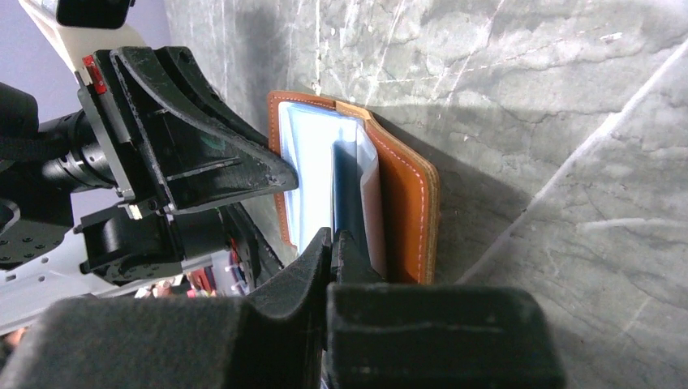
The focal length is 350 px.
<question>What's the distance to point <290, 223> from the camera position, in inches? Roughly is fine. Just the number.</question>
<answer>9</answer>
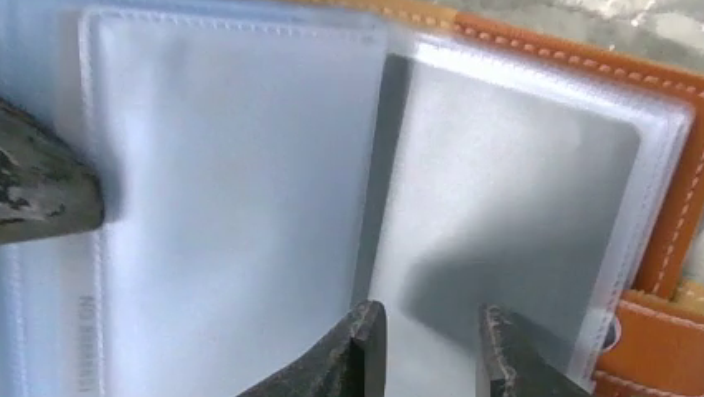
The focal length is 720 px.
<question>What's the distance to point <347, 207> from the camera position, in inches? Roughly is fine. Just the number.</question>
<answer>6</answer>
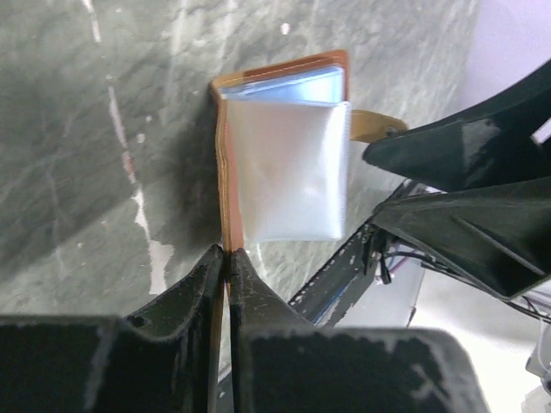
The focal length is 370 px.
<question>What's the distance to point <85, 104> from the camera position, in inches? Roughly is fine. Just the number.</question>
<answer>5</answer>
